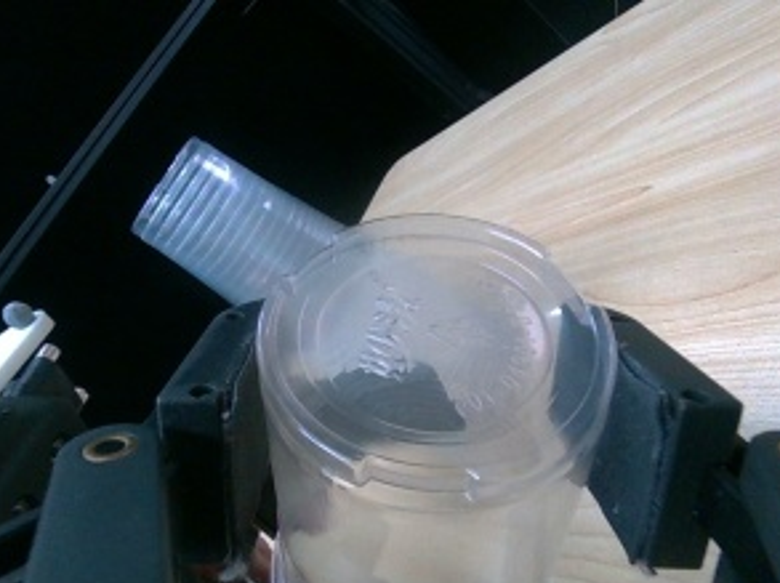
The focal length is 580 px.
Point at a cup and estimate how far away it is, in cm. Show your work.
Location: (437, 350)
Edge pixels: (270, 427), (602, 427)
Size in pixels = 602 - 270 = 332 px
Actual size ~ 4.7 cm
Depth = focal length * actual size / size in pixels = 580 * 4.7 / 332 = 8.2 cm
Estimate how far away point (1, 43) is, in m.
1.044
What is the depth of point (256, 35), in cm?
127.8
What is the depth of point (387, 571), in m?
0.086
